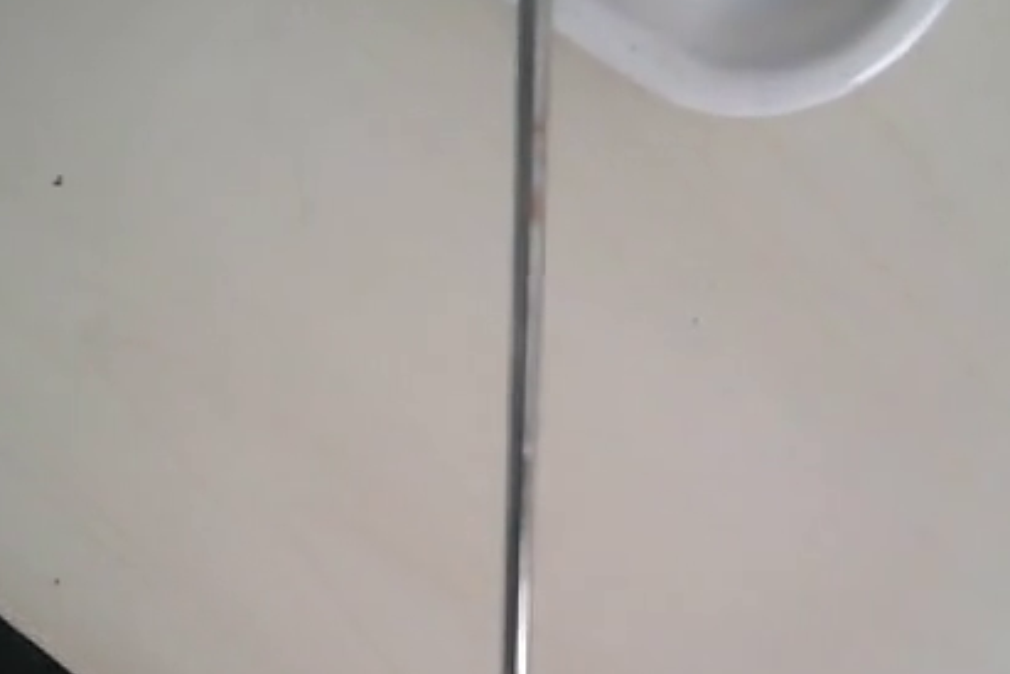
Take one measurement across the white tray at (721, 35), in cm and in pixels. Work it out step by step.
True size ~ 5.2 cm
Opposite edges: (571, 38), (917, 38)
Size in the image = 917 - 571 = 346 px
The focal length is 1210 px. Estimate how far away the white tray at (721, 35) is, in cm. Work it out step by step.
Distance = focal length * true size / size in the image = 1210 * 5.2 / 346 = 18.2 cm
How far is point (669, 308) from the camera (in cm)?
21.0
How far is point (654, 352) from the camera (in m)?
0.213
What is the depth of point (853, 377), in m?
0.208
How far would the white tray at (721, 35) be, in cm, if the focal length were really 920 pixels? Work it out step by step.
Distance = focal length * true size / size in the image = 920 * 5.2 / 346 = 13.8 cm
